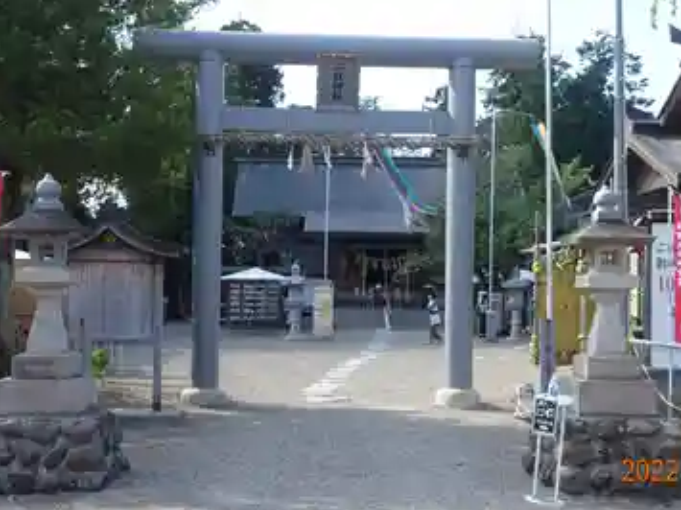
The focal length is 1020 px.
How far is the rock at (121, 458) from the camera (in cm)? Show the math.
Edges: (116, 448), (127, 471)
Real size: about 24.9 cm
Size in the image = sqrt((127 - 116)^2 + (471 - 448)^2) = 25 px
Distance = focal length * real size / size in the image = 1020 * 24.9 / 25 = 1015.9 cm
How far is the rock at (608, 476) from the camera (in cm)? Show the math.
Edges: (589, 474), (622, 474)
Real size: about 28.6 cm
Size in the image = 622 - 589 = 33 px
Distance = focal length * real size / size in the image = 1020 * 28.6 / 33 = 884.0 cm
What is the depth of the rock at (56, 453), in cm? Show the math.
Edges: (67, 441), (44, 467)
Real size: about 30.3 cm
Size in the image = sqrt((67 - 44)^2 + (467 - 441)^2) = 35 px
Distance = focal length * real size / size in the image = 1020 * 30.3 / 35 = 883.0 cm
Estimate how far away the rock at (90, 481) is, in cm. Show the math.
Edges: (75, 479), (111, 479)
Real size: about 30.9 cm
Size in the image = 111 - 75 = 36 px
Distance = focal length * real size / size in the image = 1020 * 30.9 / 36 = 875.5 cm
